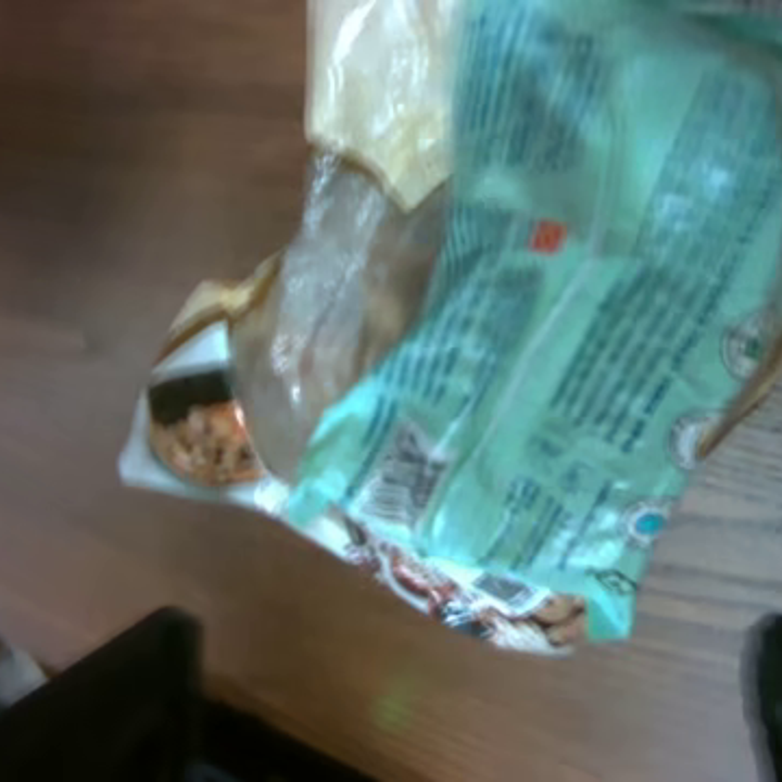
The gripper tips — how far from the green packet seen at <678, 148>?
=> 7.6 cm
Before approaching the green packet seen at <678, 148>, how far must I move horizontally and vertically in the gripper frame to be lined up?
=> 2.7 cm right, then 6.0 cm up
